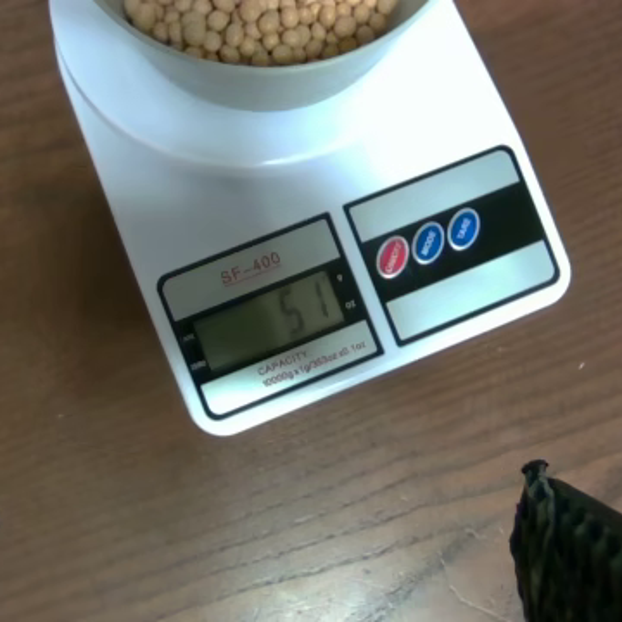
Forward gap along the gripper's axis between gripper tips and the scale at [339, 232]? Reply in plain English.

Around 12.8 cm to go.

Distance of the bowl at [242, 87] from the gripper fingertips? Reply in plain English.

12.7 cm in a straight line.

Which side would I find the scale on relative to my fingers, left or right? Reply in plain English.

Easy: right.

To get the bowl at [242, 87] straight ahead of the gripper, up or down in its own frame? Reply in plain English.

You'd move up.

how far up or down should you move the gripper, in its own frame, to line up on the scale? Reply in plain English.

Looks like 0.8 cm up.

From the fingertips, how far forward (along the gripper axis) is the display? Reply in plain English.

Looks like 11.3 cm.

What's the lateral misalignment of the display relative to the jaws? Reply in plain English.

About 1.4 cm right.

